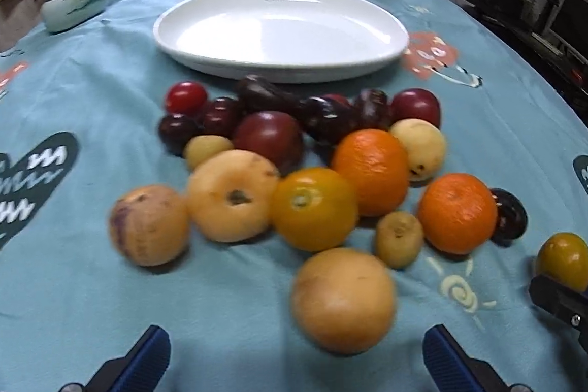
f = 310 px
Need the farther of the tan fruit at (341, 297) and the white oval plate at (288, 33) from the camera. -> white oval plate
I'd like to know the width of the tan fruit at (341, 297). Answer in millimeters. Number only. -> 43
In three-dimensional space, how far apart are the white oval plate at (288, 33) and the tan fruit at (341, 297) in millimeters? Number only. -> 290
